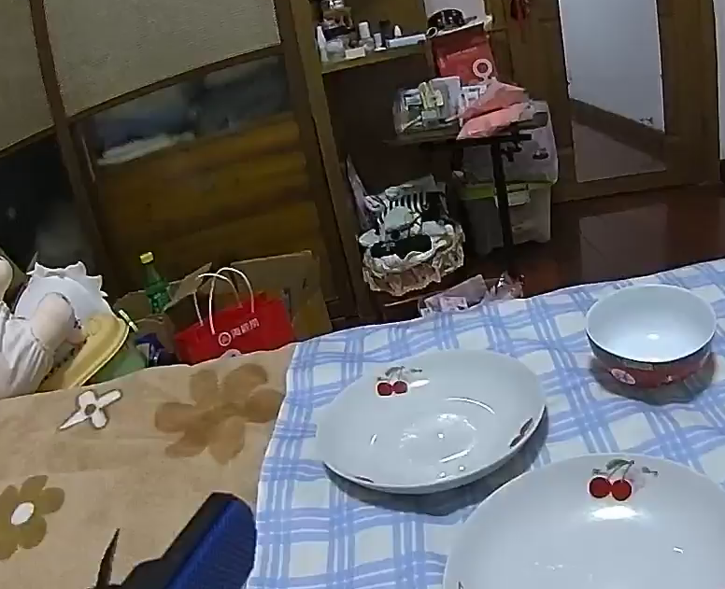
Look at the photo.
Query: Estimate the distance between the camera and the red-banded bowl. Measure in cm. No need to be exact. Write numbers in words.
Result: forty-six centimetres
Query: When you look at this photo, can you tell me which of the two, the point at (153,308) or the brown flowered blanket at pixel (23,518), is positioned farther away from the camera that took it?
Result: the point at (153,308)
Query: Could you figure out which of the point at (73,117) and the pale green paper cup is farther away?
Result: not in view
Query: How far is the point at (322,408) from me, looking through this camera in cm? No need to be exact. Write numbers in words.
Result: fifty-two centimetres
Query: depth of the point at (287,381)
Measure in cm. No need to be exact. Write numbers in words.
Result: fifty-seven centimetres
